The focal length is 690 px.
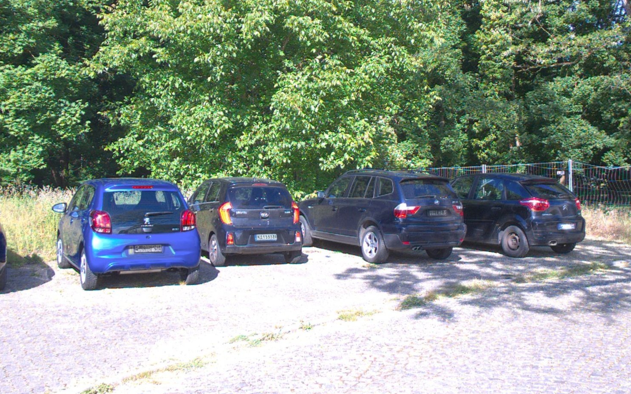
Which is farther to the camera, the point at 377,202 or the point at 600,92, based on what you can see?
the point at 600,92

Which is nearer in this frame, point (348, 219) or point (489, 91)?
point (348, 219)

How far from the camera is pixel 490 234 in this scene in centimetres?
1470

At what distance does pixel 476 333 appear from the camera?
7125 mm

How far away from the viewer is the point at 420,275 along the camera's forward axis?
37.5 feet

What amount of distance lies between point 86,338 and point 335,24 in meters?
13.8

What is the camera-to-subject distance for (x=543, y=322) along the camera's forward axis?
7.61m

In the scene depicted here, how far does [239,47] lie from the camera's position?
1914cm

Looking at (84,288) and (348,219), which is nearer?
(84,288)

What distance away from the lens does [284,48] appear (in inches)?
819

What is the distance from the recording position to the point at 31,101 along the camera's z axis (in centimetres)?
1996

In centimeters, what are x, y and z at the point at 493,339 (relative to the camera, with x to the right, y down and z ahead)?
(175, 134, 684)

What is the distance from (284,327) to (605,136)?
3269 centimetres

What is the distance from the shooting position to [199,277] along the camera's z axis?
33.1 feet

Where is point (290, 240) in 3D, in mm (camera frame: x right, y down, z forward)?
(-433, 730, 12267)

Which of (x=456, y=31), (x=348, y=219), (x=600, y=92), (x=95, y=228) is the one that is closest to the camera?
(x=95, y=228)

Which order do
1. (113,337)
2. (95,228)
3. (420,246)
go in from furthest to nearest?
(420,246) → (95,228) → (113,337)

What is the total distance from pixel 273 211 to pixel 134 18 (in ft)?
35.7

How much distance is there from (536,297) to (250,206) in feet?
16.3

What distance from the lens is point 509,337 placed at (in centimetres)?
692

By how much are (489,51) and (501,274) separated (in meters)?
28.5

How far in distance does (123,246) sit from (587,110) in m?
37.0

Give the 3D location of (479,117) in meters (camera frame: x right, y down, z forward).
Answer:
(9.45, -4.37, 39.72)
